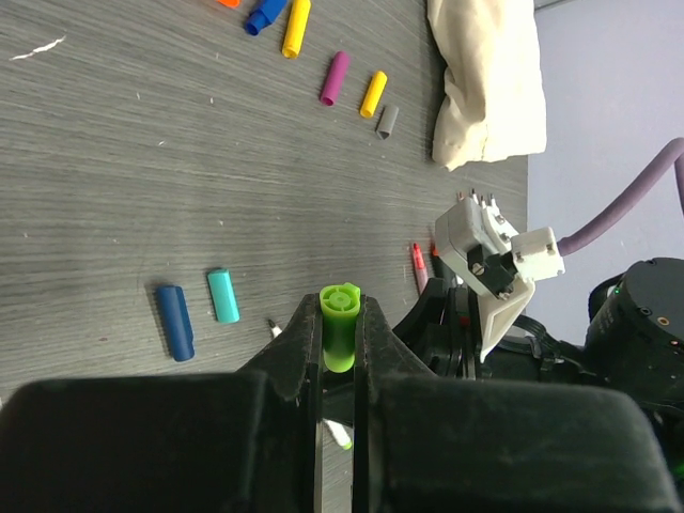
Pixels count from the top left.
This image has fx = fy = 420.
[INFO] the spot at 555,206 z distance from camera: 70.7 centimeters
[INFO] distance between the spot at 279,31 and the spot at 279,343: 25.0 centimeters
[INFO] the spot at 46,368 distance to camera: 18.1 centimeters
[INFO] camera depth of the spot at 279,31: 27.9 centimeters
